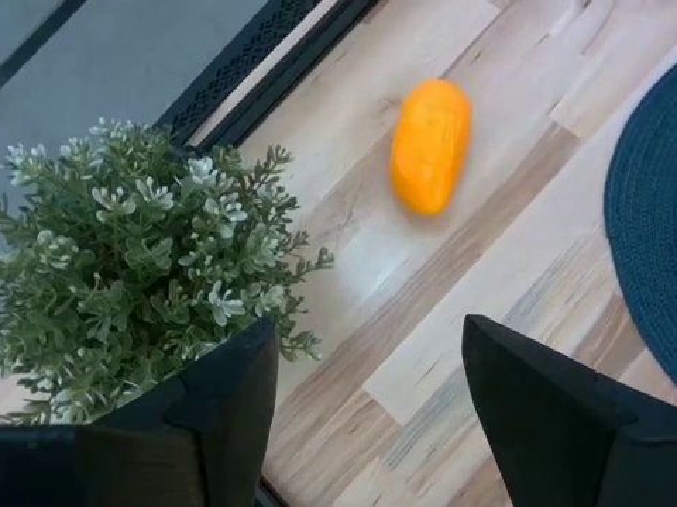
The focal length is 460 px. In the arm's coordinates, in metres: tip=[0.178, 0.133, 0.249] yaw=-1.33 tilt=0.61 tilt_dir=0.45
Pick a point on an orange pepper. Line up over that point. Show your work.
Orange pepper: at (430, 140)
Spot straight below the gripper: (389, 362)
Error right in the image ~ 0.037 m
Error up in the image ~ 0.162 m
Image right, in the arm's axes = (cos(yaw), sin(yaw)) = (cos(-1.33), sin(-1.33)) = (0.238, -0.971)
Image up, in the arm's axes = (-sin(yaw), cos(yaw)) = (0.971, 0.238)
Move = error right * image right + error up * image up = 0.037 * (0.238, -0.971) + 0.162 * (0.971, 0.238) = (0.166, 0.003) m
Goal = tip + move = (0.178, 0.133) + (0.166, 0.003) = (0.344, 0.136) m
Distance to move = sqrt(0.166**2 + 0.003**2) = 0.166 m
Lined up before moving (within 0.02 m)? 0.166 >= 0.02, so no
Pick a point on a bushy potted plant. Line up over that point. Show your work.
Bushy potted plant: at (148, 259)
Spot straight below the gripper: (389, 362)
Error right in the image ~ -0.099 m
Error up in the image ~ 0.040 m
Image right, in the arm's axes = (cos(yaw), sin(yaw)) = (cos(-1.33), sin(-1.33)) = (0.238, -0.971)
Image up, in the arm's axes = (-sin(yaw), cos(yaw)) = (0.971, 0.238)
Move = error right * image right + error up * image up = -0.099 * (0.238, -0.971) + 0.040 * (0.971, 0.238) = (0.015, 0.106) m
Goal = tip + move = (0.178, 0.133) + (0.015, 0.106) = (0.193, 0.239) m
Distance to move = sqrt(0.015**2 + 0.106**2) = 0.107 m
Lined up before moving (within 0.02 m)? 0.107 >= 0.02, so no
